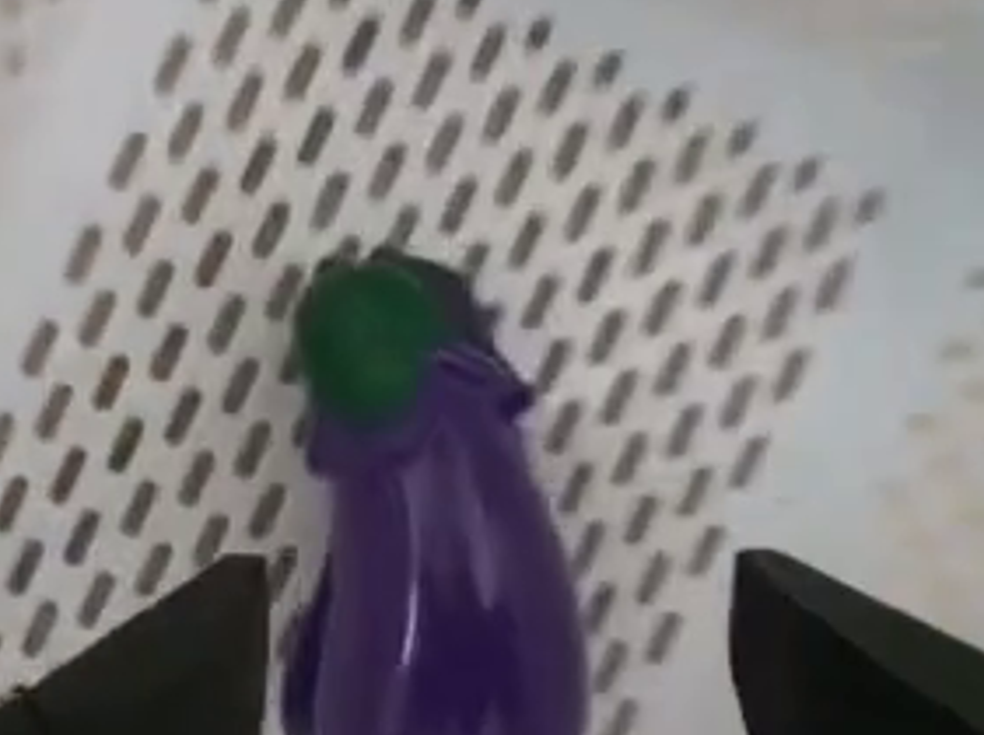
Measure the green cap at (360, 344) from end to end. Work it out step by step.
Physical span ~ 2.0 cm
Edge pixels: (325, 407), (404, 267)
Span in pixels = sqrt((404 - 325)**2 + (407 - 267)**2) = 161 px
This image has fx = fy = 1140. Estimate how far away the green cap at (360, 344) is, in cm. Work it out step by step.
Distance from the camera = focal length * physical span / span in pixels = 1140 * 2.0 / 161 = 14.2 cm
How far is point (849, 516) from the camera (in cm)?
15.5
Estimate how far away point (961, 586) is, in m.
0.16
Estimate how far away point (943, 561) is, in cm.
15.8
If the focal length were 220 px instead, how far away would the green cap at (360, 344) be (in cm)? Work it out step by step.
Distance from the camera = focal length * physical span / span in pixels = 220 * 2.0 / 161 = 2.7 cm
